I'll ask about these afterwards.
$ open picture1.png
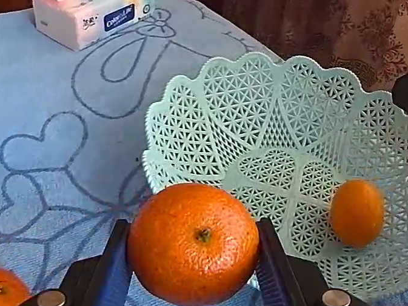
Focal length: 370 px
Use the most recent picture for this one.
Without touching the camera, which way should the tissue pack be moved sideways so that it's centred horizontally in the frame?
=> right
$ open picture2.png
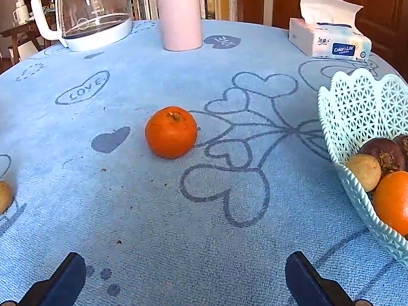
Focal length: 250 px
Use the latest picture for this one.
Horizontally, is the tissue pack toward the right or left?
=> right
